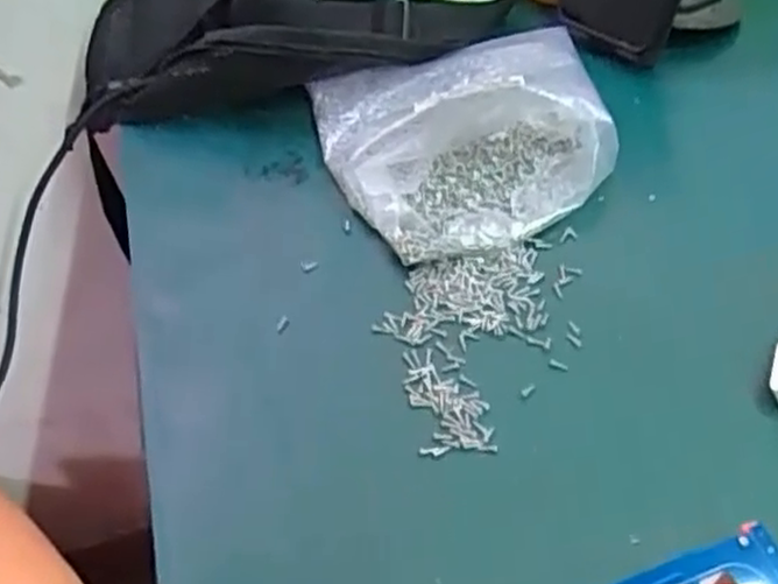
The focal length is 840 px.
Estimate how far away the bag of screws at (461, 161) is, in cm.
46.8
